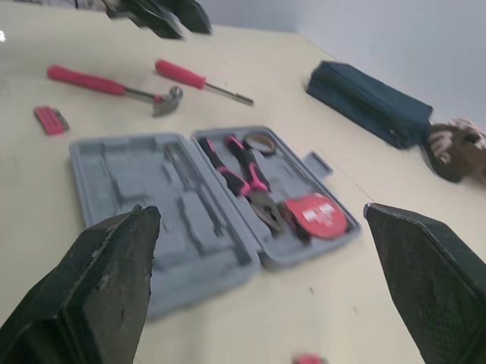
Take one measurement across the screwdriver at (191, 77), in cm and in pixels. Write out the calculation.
Physical size ≈ 17.1 cm
Opposite edges: (155, 64), (253, 101)
Size in the image = √((253 − 155)² + (101 − 64)²) = 105 px
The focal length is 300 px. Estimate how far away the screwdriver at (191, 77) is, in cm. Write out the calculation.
Distance from the camera = focal length × physical size ÷ size in the image = 300 × 17.1 ÷ 105 = 48.9 cm
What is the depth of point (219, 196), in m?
0.29
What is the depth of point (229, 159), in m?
0.35
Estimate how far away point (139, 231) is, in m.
0.08
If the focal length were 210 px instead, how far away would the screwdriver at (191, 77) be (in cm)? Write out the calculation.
Distance from the camera = focal length × physical size ÷ size in the image = 210 × 17.1 ÷ 105 = 34.2 cm
